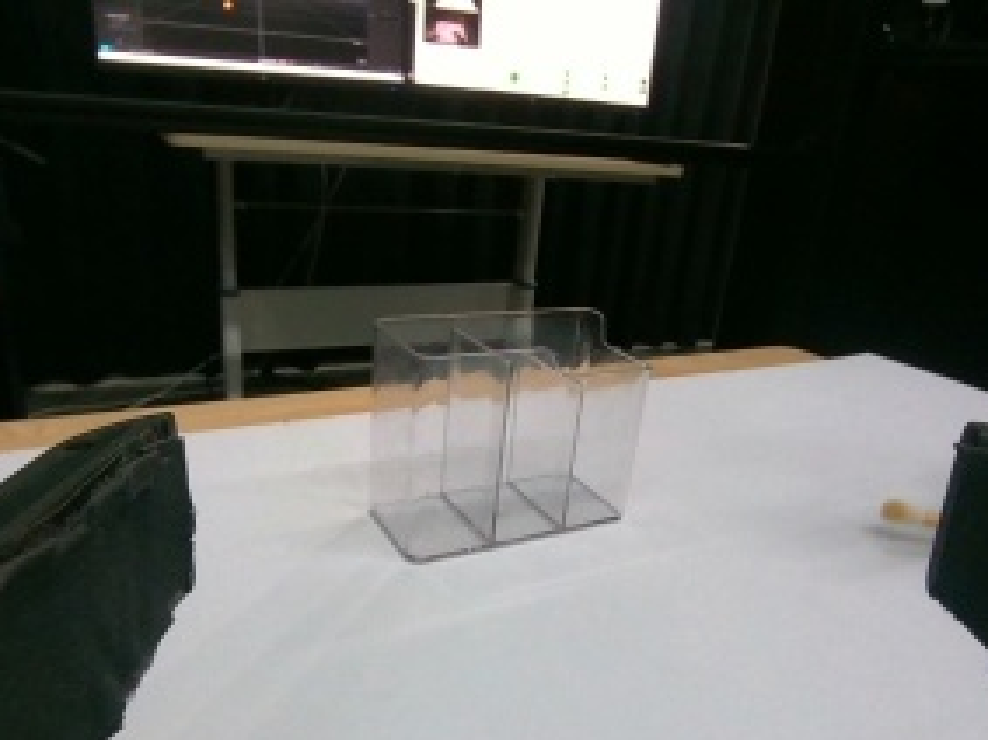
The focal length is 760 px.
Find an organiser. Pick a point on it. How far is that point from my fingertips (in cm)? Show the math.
Where the fingertips would meet: at (553, 469), depth ≈ 11.4 cm
Organiser: at (507, 392), depth ≈ 33.9 cm
Forward = object depth − fingertip depth = 33.9 − 11.4 = 22.5 cm
Right of the fingertips ≈ -0.1 cm
Down from the fingertips ≈ -2.0 cm
Straight-line distance = √(forward² + right² + down²) = √(22.5² + (-0.1)² + (-2.0)²) = 22.6 cm
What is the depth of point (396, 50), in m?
1.63
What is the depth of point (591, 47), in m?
1.73
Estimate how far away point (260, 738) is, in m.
0.25
